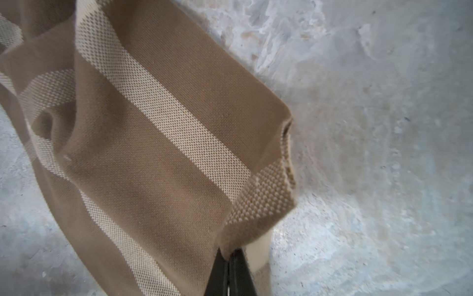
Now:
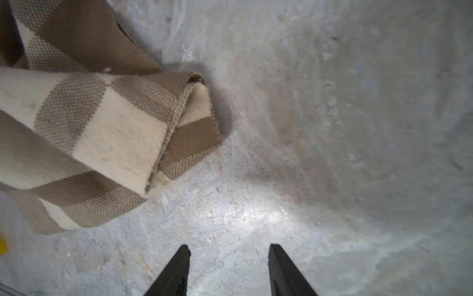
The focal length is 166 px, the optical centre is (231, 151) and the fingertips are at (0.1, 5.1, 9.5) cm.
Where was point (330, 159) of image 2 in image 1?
[386, 212]
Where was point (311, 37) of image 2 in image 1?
[388, 112]
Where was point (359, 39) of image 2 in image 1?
[425, 124]
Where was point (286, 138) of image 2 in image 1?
[351, 187]
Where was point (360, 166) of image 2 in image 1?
[409, 221]
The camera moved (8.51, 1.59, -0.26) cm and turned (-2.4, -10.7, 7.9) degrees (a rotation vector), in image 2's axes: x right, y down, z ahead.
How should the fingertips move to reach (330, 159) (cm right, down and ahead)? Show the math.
Same point in image 1: (386, 212)
Lens distortion: small
With the camera's turn undone = (386, 212) rotated by (2.4, 10.7, -7.9) degrees = (463, 189)
Shift in x = 463 - 330 = 133 px
Pixels from centre = 463 - 231 = 232 px
Depth = (focal length * move right - pixels from centre * move ahead) / shift = (166 * 8.51 - 232 * (-0.26)) / 133 = (1412.66 - (-60.32)) / 133 = 1472.98 / 133 = 11.1 cm
Right of the camera = (x - centre x) * depth / focal length = (330 - 231) * 11.1 / 166 = 6.6 cm
Down from the camera = (y - centre y) * depth / focal length = (159 - 151) * 11.1 / 166 = 0.5 cm
From the fingertips = (right, down, depth) - fingertips = (6.6, 0.5, 11.1) - (0.1, 5.1, 9.5) = (6.5, -4.6, 1.6) cm
If I closed now, would that point be between the fingertips? no
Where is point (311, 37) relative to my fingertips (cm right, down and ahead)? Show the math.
Same point in image 1: (388, 112)
Lens distortion: small
With the camera's turn undone = (388, 112) rotated by (2.4, 10.7, -7.9) degrees = (454, 65)
Shift in x = 454 - 311 = 143 px
Pixels from centre = 454 - 231 = 223 px
Depth = (focal length * move right - pixels from centre * move ahead) / shift = (166 * 8.51 - 223 * (-0.26)) / 143 = (1412.66 - (-57.98)) / 143 = 1470.64 / 143 = 10.3 cm
Right of the camera ~ 5.0 cm
Down from the camera ~ -6.6 cm
From the fingertips = (right, down, depth) - fingertips = (5.0, -6.6, 10.3) - (0.1, 5.1, 9.5) = (4.9, -11.7, 0.8) cm
If I closed now, would that point be between the fingertips? no
